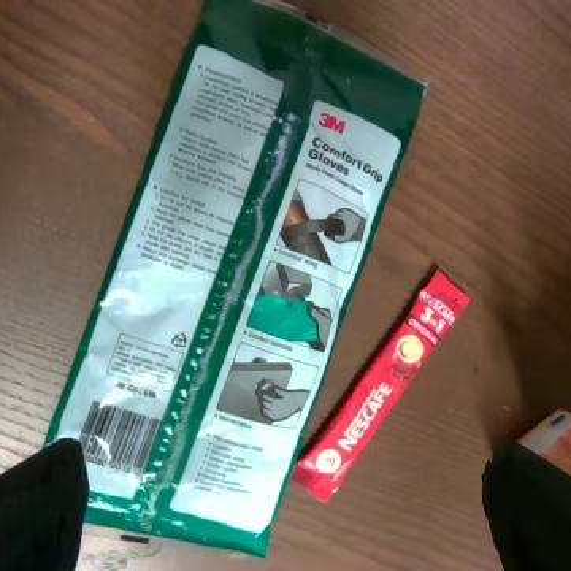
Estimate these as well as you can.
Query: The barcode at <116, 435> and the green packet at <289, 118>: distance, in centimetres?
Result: About 19.3 centimetres.
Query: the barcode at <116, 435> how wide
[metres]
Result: About 0.035 metres.
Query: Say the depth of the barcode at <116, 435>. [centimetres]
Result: About 26.8 centimetres.
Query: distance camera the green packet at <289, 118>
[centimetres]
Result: About 28.3 centimetres.
